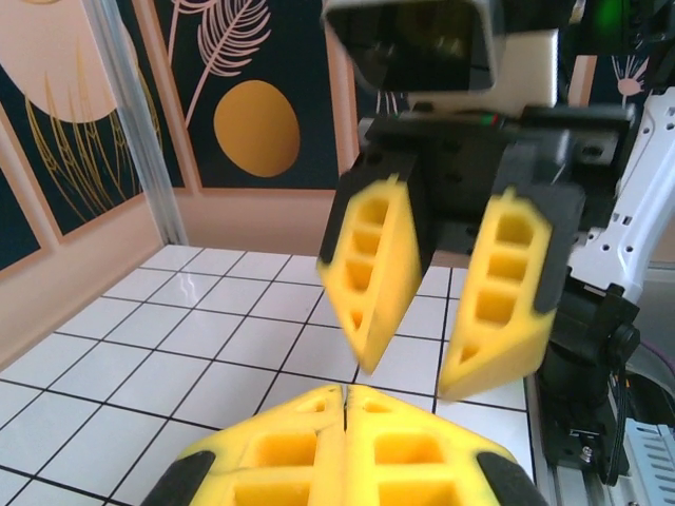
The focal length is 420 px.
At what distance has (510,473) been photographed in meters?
0.059

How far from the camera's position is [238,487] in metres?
0.058

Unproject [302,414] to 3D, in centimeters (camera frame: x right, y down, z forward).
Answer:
(-0.6, 2.9, 7.7)

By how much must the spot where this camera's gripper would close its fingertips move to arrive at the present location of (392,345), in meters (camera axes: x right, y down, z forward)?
(0.077, 0.088, 0.475)

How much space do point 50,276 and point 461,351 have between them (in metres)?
0.778

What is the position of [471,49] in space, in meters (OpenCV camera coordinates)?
(0.036, -0.055, 0.110)

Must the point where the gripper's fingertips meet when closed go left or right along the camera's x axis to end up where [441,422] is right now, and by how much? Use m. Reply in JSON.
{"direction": "right", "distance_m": 0.017}

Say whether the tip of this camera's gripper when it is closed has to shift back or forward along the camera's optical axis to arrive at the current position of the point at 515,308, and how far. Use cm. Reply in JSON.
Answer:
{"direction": "forward", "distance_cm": 2.4}

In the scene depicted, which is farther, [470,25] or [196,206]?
[196,206]

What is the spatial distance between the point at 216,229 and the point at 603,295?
755 mm

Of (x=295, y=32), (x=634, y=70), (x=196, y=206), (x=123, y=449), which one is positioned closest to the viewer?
(x=123, y=449)

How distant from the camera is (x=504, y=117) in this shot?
0.484 feet

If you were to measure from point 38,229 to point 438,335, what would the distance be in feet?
2.143

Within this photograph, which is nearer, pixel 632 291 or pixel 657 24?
pixel 657 24

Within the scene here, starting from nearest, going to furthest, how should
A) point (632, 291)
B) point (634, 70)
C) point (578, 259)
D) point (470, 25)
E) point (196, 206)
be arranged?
point (470, 25)
point (632, 291)
point (578, 259)
point (634, 70)
point (196, 206)

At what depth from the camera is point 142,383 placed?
1.796 ft

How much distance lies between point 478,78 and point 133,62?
2.779 ft

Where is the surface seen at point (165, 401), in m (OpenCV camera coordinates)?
(-0.213, 0.182, 0.518)

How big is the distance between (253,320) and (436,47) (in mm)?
575

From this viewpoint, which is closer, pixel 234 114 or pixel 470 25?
pixel 470 25

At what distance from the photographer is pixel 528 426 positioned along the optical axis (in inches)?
17.47

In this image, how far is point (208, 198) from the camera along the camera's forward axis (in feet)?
2.938

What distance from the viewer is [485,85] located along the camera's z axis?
0.120 metres

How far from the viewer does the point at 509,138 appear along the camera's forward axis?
5.40 inches

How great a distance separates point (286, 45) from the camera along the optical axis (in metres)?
0.692

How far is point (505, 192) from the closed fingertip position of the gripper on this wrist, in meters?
0.082

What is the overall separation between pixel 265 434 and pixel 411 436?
25 millimetres
